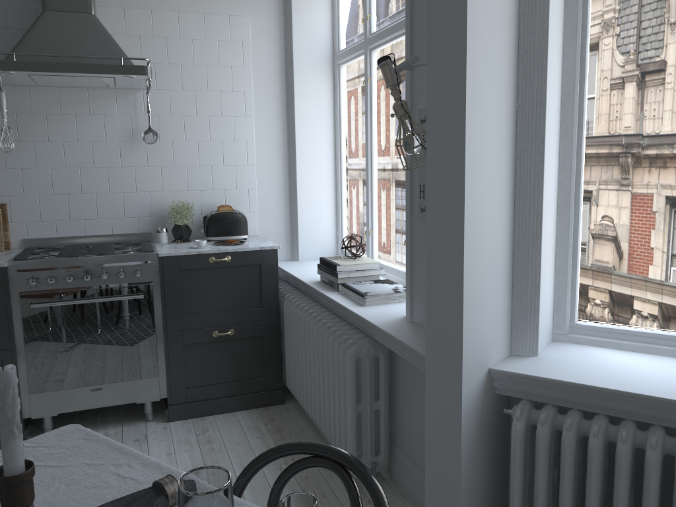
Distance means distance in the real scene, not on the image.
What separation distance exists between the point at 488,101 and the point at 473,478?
1215 millimetres

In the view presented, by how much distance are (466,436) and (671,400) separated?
0.60 meters

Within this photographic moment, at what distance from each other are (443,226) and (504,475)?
1.00 metres

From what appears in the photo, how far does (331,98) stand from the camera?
4180mm

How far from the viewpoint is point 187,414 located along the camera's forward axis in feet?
11.7

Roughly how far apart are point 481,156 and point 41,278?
2.54 m

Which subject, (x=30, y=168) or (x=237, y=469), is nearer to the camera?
(x=237, y=469)

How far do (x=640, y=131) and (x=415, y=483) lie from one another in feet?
5.62

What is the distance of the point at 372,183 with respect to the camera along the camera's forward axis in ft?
12.1

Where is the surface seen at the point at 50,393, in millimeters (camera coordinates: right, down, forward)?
(-1619, 786, 3297)

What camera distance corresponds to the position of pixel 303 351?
334cm

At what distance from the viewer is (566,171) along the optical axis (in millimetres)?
2139

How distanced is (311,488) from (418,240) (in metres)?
1.30

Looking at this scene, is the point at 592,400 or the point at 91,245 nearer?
the point at 592,400

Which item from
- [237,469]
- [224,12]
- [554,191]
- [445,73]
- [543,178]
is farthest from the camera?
[224,12]

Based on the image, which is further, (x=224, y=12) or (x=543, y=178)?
(x=224, y=12)

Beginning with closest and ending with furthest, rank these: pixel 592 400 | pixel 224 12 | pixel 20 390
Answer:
pixel 592 400 < pixel 20 390 < pixel 224 12

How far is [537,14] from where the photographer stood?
190 centimetres

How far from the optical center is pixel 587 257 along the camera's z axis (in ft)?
7.14

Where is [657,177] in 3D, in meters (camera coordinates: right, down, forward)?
(1.10, -0.26, 2.02)

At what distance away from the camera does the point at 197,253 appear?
347 cm

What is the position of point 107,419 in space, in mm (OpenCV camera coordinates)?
(-1417, 1019, 3595)

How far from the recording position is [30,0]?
139 inches
